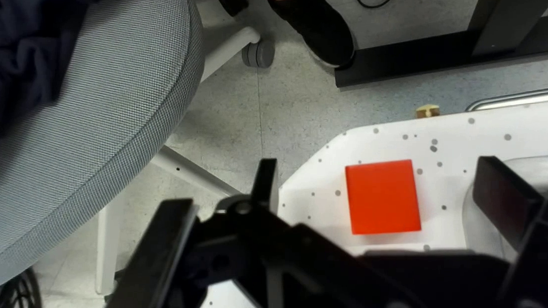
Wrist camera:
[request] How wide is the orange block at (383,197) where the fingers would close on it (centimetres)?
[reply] Approx. 3.0 centimetres.
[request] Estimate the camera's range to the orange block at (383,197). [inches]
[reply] Approx. 6.3 inches.
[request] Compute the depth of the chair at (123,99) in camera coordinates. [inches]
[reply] Approx. 14.0 inches.
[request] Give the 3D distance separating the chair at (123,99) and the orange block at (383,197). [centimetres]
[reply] Approx. 29.9 centimetres.
